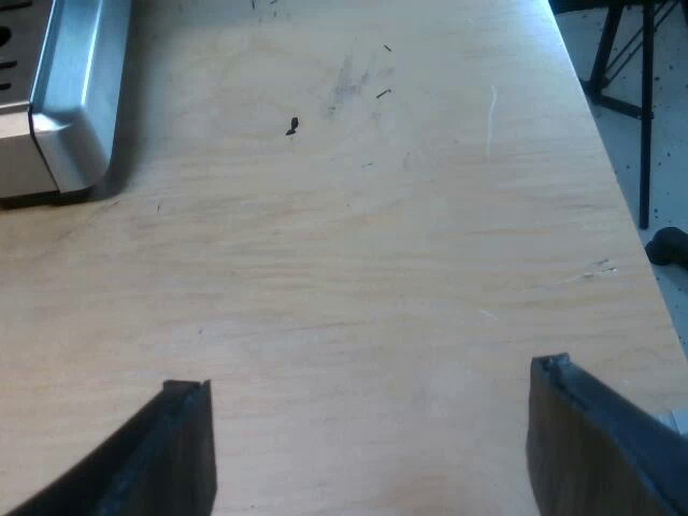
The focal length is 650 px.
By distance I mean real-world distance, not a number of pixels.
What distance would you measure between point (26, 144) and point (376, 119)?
0.184 meters

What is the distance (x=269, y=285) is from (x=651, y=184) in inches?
43.45

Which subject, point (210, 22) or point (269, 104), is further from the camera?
point (210, 22)

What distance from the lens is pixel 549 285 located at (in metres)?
0.312

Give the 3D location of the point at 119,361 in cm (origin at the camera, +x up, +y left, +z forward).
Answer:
(-4.4, 11.1, 31.4)

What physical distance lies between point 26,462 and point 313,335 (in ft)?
0.452

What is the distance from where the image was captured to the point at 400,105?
38.1 cm

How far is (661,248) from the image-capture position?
3.696 feet

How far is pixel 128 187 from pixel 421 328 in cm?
18.5

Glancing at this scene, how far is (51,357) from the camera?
31.9 centimetres

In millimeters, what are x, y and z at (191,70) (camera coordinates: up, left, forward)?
(125, 101, 415)

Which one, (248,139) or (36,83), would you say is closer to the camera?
(36,83)

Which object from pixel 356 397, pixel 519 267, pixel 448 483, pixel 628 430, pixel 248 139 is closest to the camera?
pixel 628 430

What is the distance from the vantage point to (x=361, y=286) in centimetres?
32.2

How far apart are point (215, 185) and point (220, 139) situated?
0.112 feet

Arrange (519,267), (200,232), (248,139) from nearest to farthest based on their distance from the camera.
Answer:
(519,267)
(200,232)
(248,139)

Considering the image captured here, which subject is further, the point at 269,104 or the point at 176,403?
the point at 269,104

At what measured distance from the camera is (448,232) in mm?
333

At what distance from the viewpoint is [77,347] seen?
32.0 cm

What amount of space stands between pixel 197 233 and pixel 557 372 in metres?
0.267

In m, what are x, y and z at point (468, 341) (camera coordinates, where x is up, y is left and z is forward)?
(-0.033, -0.052, 0.301)

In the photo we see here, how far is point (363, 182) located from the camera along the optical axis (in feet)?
1.165

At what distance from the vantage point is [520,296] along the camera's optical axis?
310 mm
